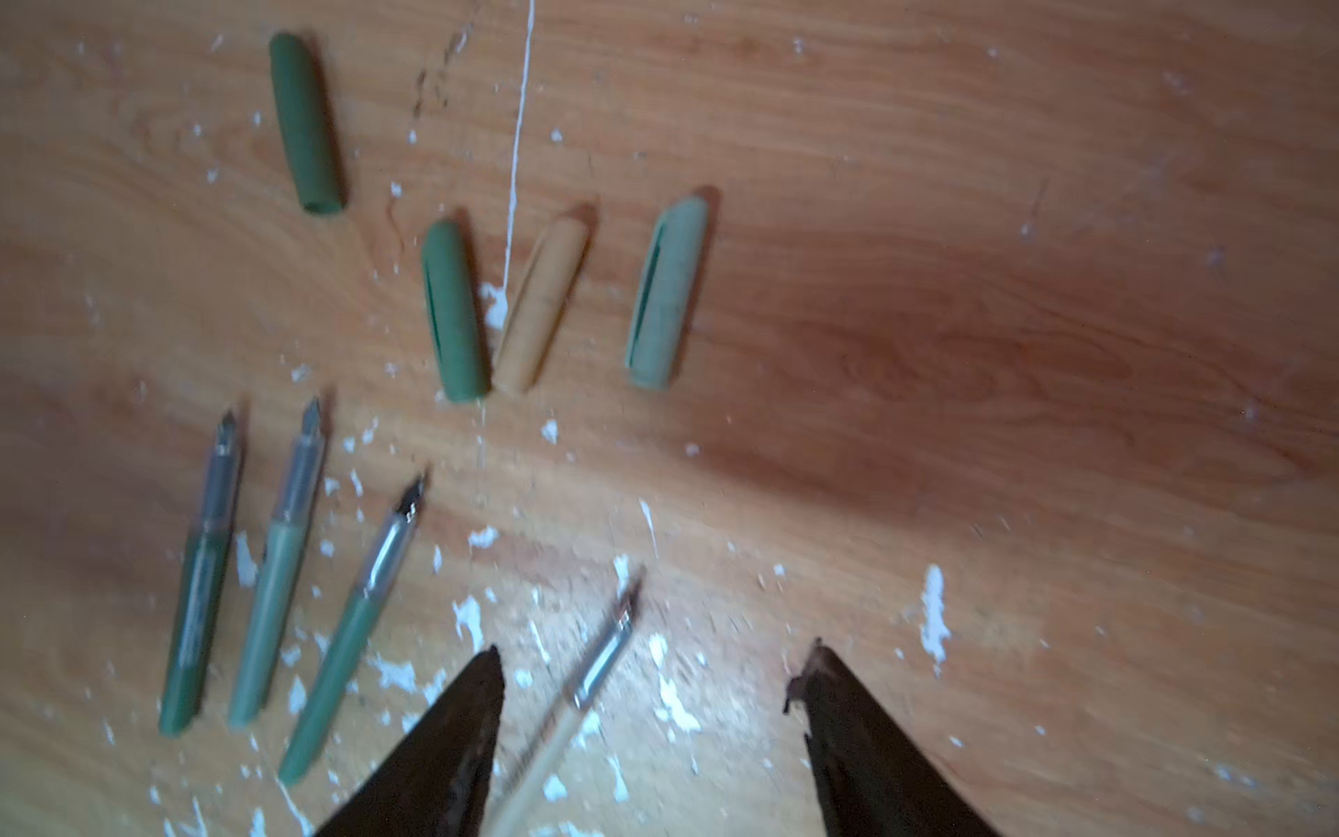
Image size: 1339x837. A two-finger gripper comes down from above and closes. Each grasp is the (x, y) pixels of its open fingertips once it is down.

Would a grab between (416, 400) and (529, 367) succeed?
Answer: No

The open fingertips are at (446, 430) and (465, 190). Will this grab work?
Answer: Yes

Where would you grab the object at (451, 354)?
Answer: [[445, 182], [469, 444]]

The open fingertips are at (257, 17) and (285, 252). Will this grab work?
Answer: No

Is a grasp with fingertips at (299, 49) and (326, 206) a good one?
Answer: No

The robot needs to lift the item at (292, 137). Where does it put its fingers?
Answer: [[246, 168], [382, 106]]

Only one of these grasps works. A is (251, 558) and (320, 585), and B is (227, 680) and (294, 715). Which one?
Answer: A

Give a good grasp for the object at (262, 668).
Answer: [[250, 555], [321, 587]]

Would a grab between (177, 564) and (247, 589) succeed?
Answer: Yes

